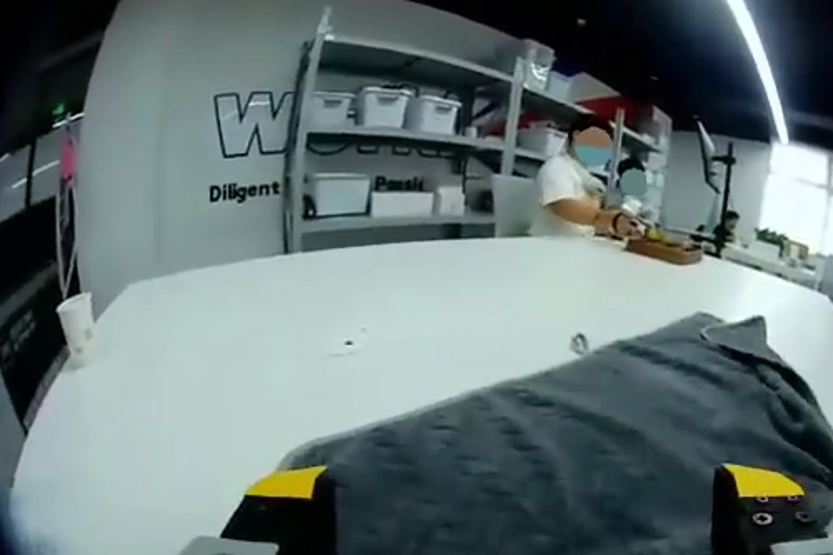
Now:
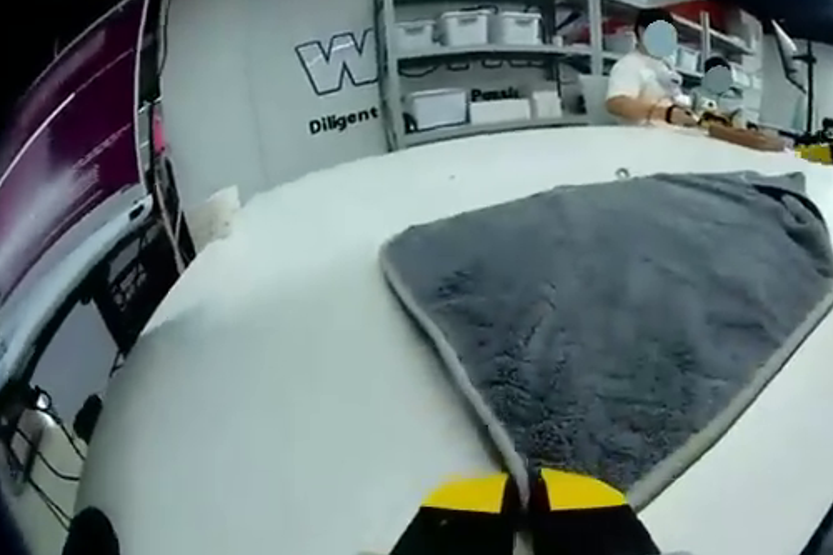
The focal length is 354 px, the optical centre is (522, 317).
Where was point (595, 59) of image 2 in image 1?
[507, 155]
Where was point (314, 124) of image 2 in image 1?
[214, 190]
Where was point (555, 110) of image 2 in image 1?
[458, 208]
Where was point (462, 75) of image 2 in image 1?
[370, 160]
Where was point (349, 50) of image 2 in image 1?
[264, 111]
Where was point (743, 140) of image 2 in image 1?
[665, 254]
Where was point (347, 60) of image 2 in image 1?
[260, 123]
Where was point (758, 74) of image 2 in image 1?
[662, 171]
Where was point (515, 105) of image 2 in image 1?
[419, 199]
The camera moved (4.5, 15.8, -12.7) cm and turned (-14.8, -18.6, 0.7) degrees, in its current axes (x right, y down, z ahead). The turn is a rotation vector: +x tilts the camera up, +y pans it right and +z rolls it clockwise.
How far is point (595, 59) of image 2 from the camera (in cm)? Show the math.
Match in image 1: (507, 155)
Lens distortion: too large to triangulate
Depth: about 210.0 cm
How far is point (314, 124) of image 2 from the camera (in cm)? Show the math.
Match in image 1: (214, 190)
Lens distortion: too large to triangulate
Depth: about 196.0 cm
